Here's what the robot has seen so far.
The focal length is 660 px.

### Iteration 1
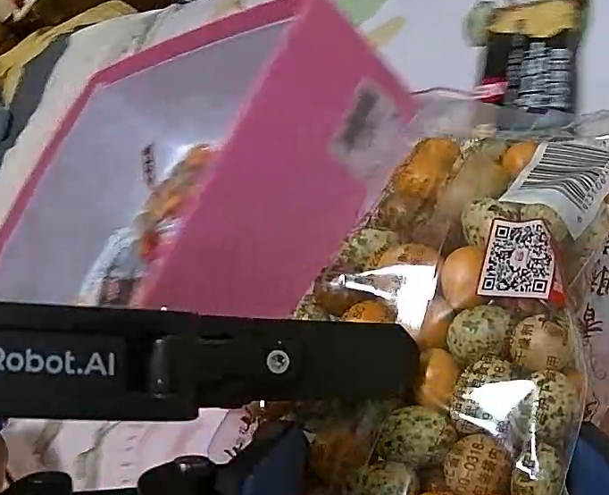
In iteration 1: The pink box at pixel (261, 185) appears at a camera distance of 0.308 m.

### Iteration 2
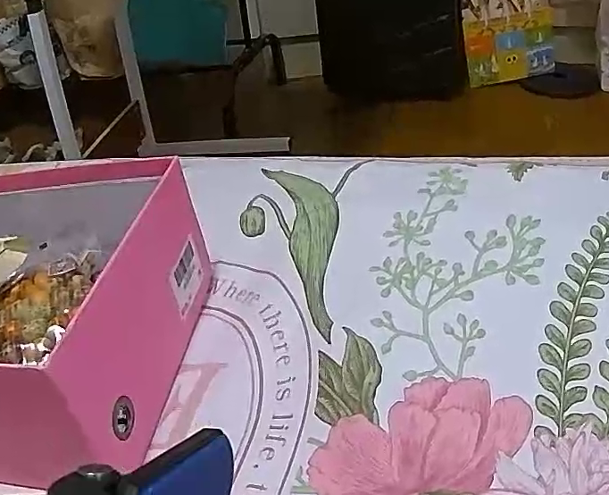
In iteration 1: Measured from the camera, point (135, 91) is 0.536 m away.
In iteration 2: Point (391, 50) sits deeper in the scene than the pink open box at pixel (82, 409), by 1.358 m.
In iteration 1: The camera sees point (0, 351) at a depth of 0.110 m.
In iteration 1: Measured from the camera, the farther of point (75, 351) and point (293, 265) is point (293, 265).
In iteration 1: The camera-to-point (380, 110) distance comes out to 0.357 m.
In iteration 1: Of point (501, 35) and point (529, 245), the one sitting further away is point (501, 35).
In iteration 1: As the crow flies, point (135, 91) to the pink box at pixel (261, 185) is 0.278 m.
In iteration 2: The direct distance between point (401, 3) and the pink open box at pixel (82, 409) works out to 1.498 m.
